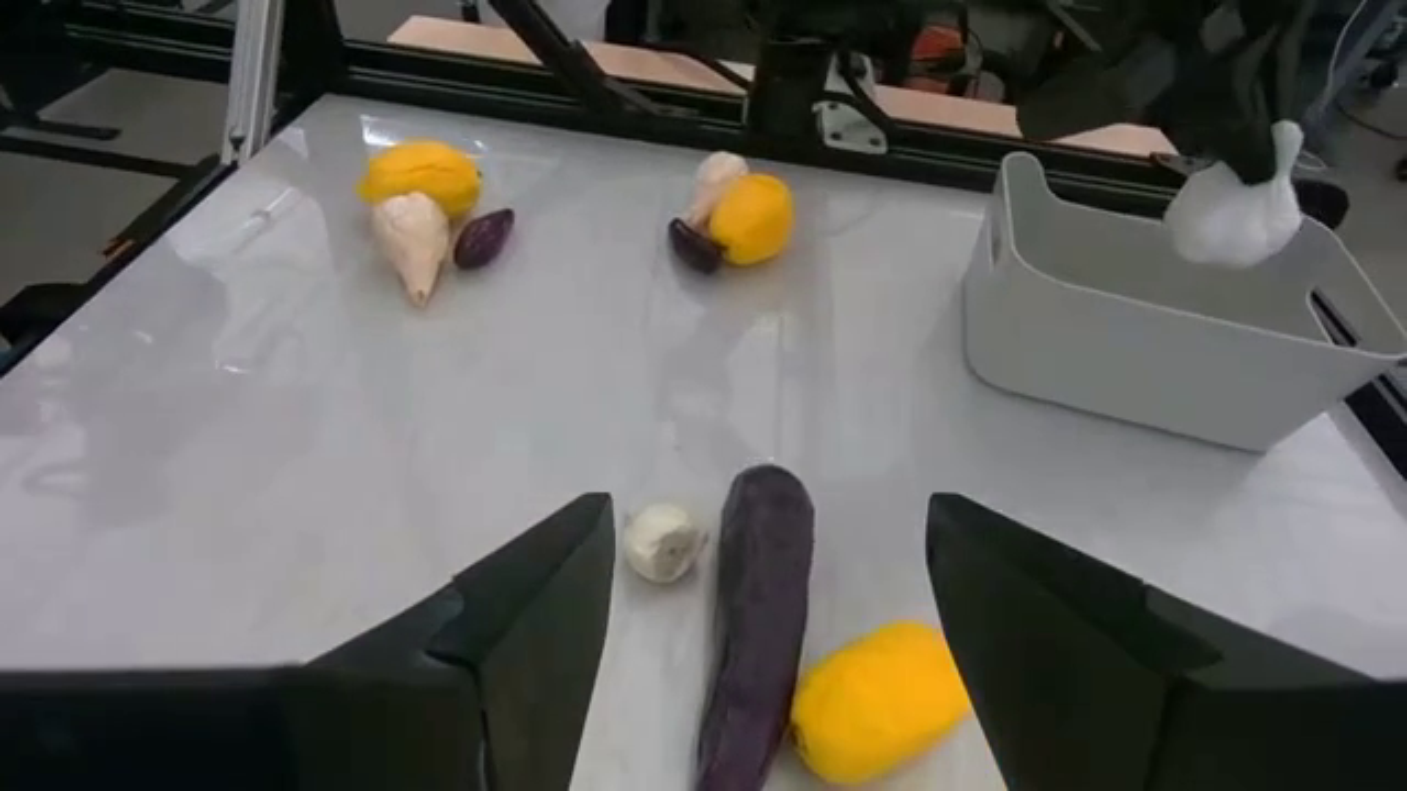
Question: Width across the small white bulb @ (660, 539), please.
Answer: 3.3 cm

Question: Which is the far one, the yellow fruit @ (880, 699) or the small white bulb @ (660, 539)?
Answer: The small white bulb

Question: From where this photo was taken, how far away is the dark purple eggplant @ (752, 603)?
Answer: 25.7 cm

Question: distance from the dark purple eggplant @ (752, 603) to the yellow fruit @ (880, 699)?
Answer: 5.3 cm

